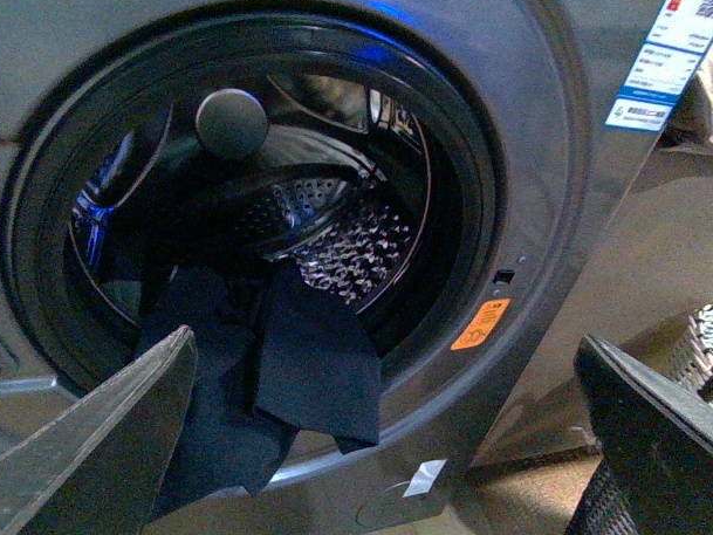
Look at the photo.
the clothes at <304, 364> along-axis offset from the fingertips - 25 centimetres
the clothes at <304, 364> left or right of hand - Left
